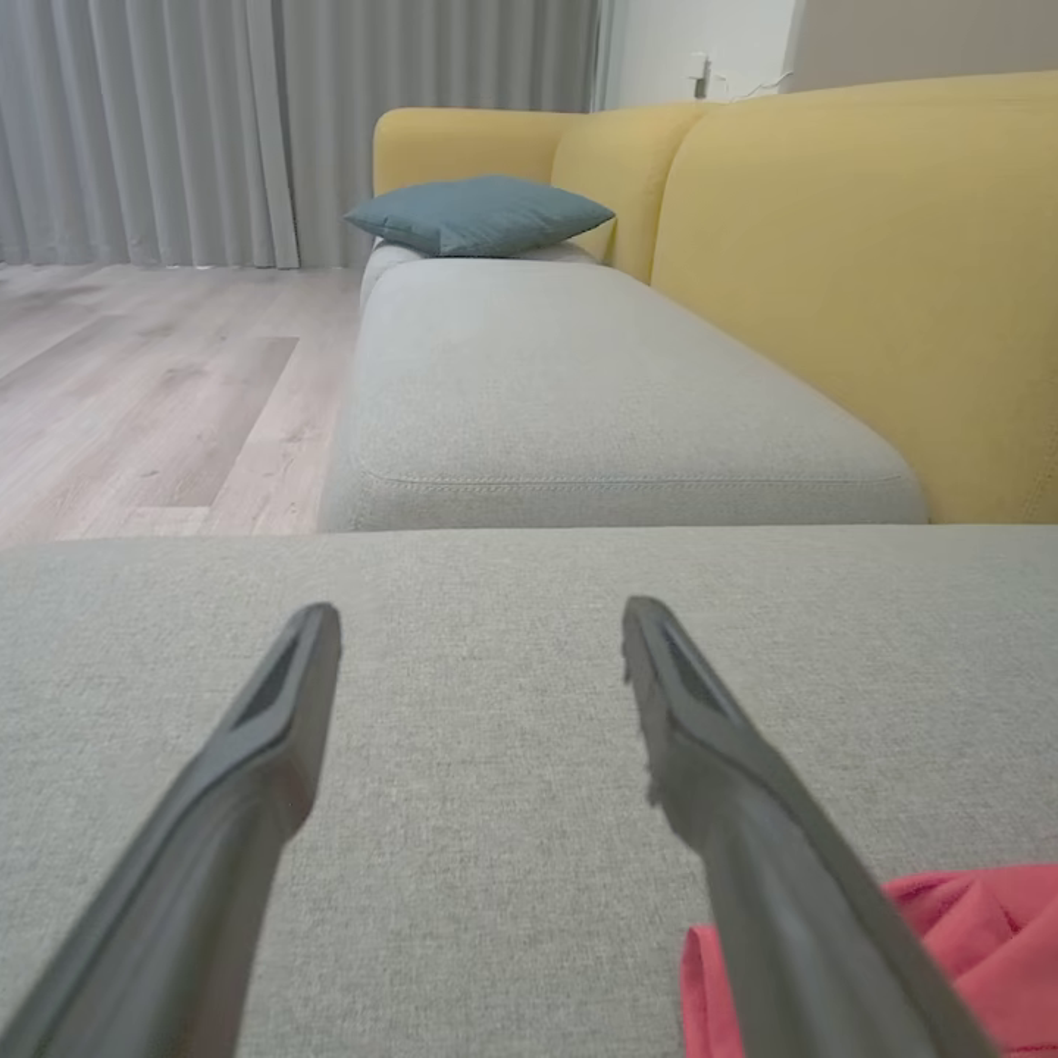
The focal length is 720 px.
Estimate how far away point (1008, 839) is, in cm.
24.0
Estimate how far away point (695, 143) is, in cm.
133.2
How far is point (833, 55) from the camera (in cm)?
139.9
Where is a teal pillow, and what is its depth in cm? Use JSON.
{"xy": [487, 215], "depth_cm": 157.6}
